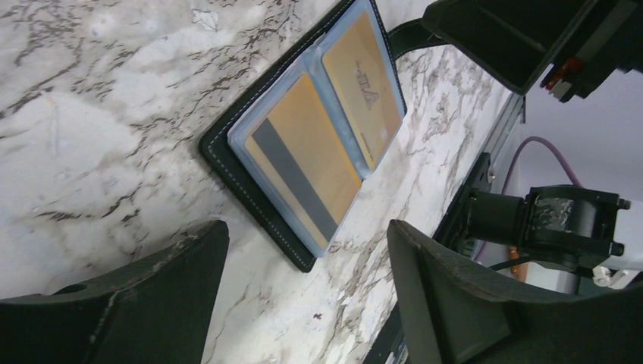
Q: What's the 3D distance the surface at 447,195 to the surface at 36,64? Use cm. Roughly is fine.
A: 37 cm.
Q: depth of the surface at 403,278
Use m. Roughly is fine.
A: 0.12 m.
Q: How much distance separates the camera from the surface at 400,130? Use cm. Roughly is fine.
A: 27 cm.
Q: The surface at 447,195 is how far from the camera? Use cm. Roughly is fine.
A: 38 cm.
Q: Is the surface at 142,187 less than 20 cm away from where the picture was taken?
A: Yes.
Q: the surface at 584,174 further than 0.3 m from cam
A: Yes.
